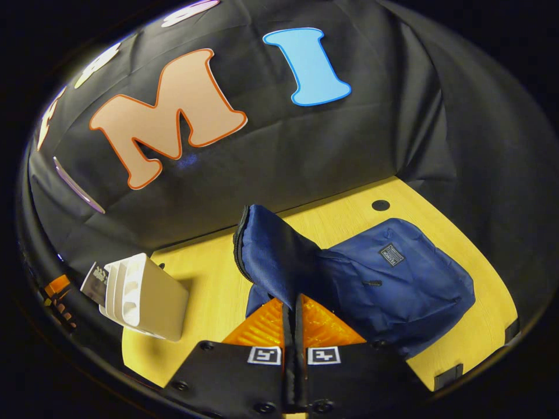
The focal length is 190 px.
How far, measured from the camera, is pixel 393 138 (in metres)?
0.410

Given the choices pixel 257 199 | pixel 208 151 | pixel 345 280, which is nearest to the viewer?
pixel 345 280

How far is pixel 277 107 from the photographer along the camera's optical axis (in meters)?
0.335

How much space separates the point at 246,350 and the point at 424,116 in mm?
641

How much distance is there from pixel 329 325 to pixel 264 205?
423 millimetres

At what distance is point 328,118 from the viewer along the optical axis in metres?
0.364

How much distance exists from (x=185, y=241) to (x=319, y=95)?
24.28 inches

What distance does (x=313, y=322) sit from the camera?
0.306 feet

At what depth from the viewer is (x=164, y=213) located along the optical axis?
453 mm

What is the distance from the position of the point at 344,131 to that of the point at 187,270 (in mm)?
596

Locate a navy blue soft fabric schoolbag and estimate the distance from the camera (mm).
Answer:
(389, 279), 245 mm

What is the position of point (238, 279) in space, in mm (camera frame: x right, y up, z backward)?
(-100, -186, -403)

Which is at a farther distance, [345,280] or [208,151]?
[208,151]

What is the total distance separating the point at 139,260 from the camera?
0.330 m

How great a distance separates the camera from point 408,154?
1.452 ft

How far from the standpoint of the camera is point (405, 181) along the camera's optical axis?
51.4cm

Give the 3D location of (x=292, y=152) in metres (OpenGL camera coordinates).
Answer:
(0.028, 0.148, -0.409)

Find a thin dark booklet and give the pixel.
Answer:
(95, 283)

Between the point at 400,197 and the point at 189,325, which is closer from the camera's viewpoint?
the point at 189,325
